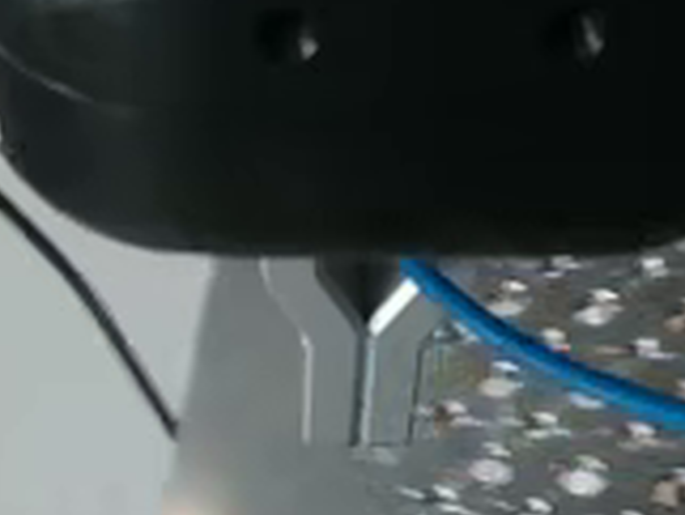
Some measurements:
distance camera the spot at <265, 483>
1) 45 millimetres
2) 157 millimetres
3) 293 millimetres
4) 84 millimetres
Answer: 3
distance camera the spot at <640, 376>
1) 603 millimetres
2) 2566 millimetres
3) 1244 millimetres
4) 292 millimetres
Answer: 4
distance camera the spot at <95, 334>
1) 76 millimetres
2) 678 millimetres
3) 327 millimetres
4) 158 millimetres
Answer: 3
